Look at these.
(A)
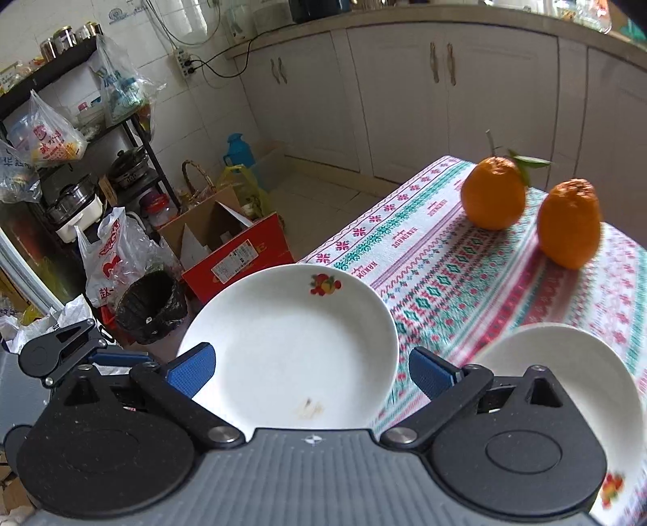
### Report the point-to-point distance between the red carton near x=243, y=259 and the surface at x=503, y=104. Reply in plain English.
Straight line: 90.2 cm.

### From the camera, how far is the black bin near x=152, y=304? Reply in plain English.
The black bin near x=152, y=304 sits about 93.9 cm away.

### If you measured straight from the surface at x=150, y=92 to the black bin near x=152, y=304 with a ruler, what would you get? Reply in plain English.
About 79.8 cm, straight-line.

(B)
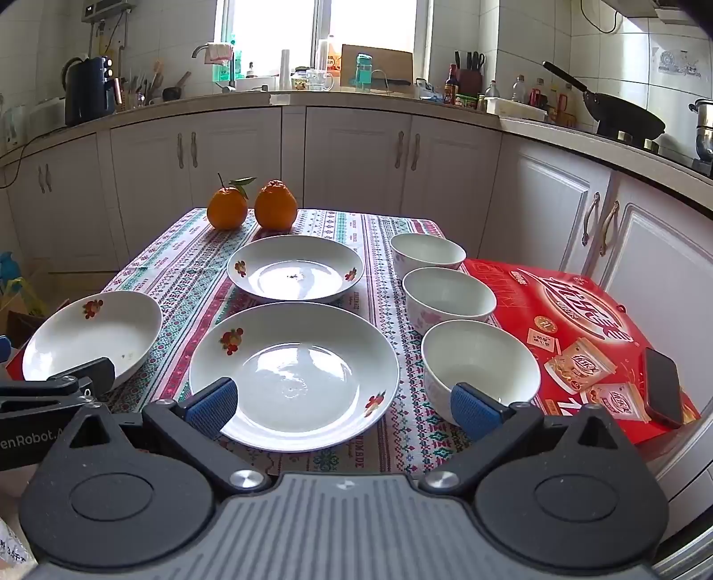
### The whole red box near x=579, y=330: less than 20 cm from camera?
nope

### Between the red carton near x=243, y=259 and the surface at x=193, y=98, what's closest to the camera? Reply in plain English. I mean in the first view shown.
The red carton near x=243, y=259 is the nearer one.

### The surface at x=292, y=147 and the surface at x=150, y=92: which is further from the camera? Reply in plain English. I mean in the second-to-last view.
The surface at x=292, y=147, I'd say.

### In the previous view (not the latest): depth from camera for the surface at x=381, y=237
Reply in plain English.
Looks like 32.4 cm.

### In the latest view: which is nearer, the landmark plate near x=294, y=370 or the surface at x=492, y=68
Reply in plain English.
The landmark plate near x=294, y=370, I think.

